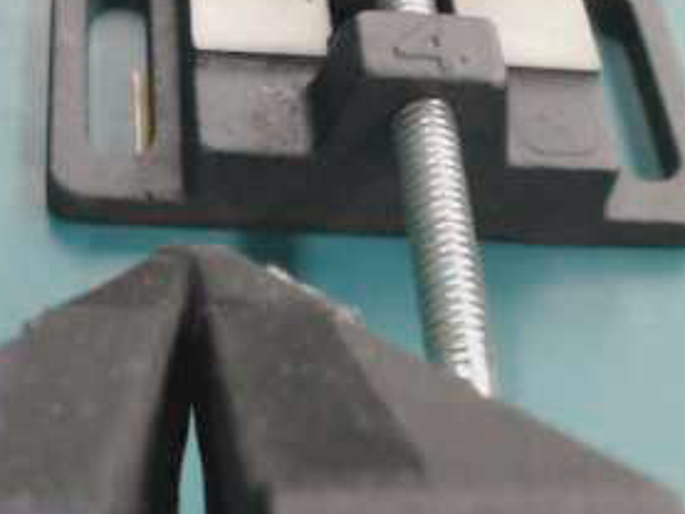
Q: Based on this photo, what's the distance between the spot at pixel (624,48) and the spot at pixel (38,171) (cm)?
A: As the crow flies, the spot at pixel (624,48) to the spot at pixel (38,171) is 16.8 centimetres.
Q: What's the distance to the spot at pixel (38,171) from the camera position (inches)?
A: In this image, the depth of the spot at pixel (38,171) is roughly 14.8 inches.
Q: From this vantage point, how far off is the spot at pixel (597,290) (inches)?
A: The camera sees the spot at pixel (597,290) at a depth of 15.1 inches.
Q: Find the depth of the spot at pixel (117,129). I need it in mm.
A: The spot at pixel (117,129) appears at a camera distance of 391 millimetres.
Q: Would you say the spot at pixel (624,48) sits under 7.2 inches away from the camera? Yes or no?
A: no
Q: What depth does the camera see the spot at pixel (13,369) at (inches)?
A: The spot at pixel (13,369) is at a depth of 4.2 inches.
